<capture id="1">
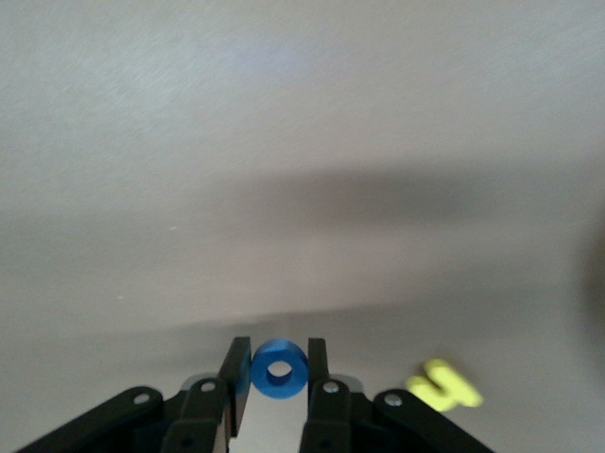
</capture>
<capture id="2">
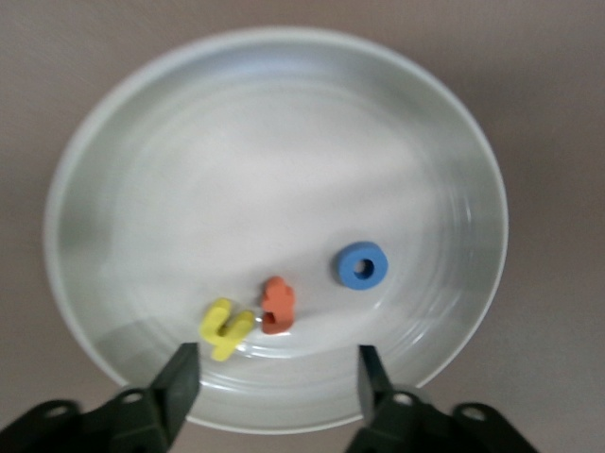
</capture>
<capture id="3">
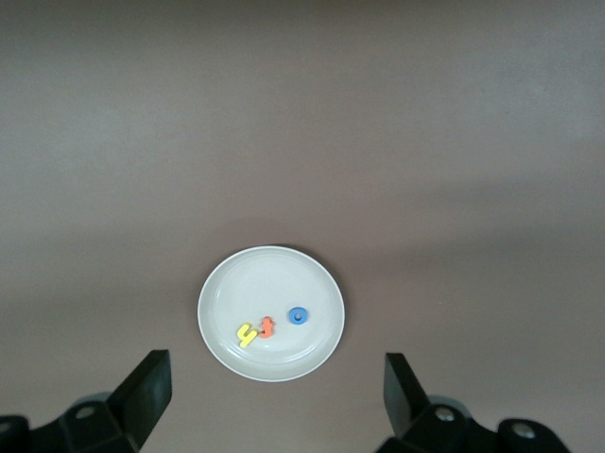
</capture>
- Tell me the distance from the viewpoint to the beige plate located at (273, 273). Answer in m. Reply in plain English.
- From the viewpoint of this photo, the beige plate located at (273, 273) is 0.50 meters away.
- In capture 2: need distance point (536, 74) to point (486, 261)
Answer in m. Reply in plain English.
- Measured point to point, point (536, 74) and point (486, 261) are 0.09 meters apart.
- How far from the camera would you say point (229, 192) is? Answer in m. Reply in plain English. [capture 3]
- The distance from the camera to point (229, 192) is 0.48 meters.
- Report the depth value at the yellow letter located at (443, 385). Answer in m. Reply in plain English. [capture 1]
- The yellow letter located at (443, 385) has a depth from the camera of 0.19 meters.
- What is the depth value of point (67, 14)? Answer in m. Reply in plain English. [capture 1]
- The scene depth at point (67, 14) is 0.16 meters.
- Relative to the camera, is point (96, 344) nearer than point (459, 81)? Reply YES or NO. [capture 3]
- NO
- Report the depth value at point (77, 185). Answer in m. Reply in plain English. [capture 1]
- The scene depth at point (77, 185) is 0.17 meters.
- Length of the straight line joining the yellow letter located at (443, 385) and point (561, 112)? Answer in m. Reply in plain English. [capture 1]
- distance from the yellow letter located at (443, 385) to point (561, 112) is roughly 0.15 meters
